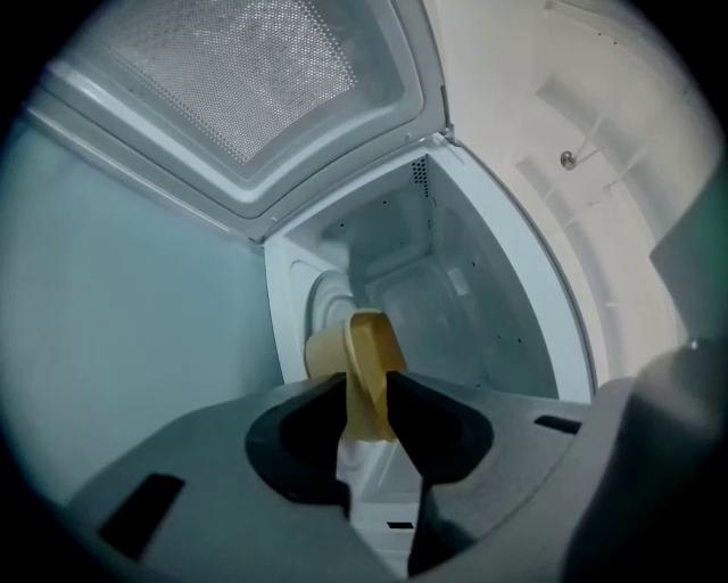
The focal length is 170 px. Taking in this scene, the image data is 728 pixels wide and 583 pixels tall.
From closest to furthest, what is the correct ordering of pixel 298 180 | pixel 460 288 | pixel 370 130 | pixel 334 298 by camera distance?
pixel 370 130, pixel 298 180, pixel 334 298, pixel 460 288

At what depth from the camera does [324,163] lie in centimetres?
12.6

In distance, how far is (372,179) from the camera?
14.7 centimetres

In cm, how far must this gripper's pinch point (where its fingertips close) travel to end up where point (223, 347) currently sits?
12.9

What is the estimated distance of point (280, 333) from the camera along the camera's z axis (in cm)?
15.2

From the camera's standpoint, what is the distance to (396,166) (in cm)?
13.9

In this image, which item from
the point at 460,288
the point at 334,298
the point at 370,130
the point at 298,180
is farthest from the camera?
the point at 460,288

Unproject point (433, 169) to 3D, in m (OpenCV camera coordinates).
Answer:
(0.066, -0.115, 0.137)

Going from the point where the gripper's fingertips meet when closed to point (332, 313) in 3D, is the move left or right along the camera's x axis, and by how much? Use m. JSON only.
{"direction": "left", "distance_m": 0.048}

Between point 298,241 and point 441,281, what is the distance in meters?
0.288

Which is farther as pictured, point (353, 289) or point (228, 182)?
point (353, 289)

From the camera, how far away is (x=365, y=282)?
1.287 feet

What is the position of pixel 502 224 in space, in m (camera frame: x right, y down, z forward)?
(0.097, -0.047, 0.098)

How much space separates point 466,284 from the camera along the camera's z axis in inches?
10.62

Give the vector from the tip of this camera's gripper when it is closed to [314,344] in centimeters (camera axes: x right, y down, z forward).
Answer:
(-4.9, -0.9, 2.8)

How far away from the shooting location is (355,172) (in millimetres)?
142

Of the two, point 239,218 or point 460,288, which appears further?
point 460,288

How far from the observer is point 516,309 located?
0.337 ft

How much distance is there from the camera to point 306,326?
0.531ft

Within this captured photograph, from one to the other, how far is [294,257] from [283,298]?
5.4 cm

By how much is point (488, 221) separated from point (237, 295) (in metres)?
0.228

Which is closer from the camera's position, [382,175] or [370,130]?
[370,130]

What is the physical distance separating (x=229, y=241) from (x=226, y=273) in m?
0.039

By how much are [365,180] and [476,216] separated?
10.3 centimetres

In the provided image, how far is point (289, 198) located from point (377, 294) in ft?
0.939

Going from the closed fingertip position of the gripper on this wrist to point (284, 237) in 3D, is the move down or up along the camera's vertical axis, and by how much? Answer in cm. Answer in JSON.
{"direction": "up", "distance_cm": 11.4}

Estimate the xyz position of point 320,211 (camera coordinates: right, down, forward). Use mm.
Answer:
(-45, -82, 165)
